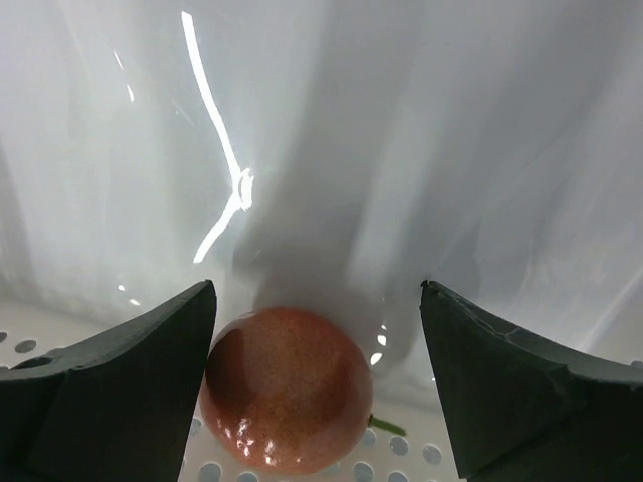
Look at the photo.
Prompt: Would you say the brown fruit is less than 0.08 m from the gripper's fingertips? Answer yes or no.
Response: yes

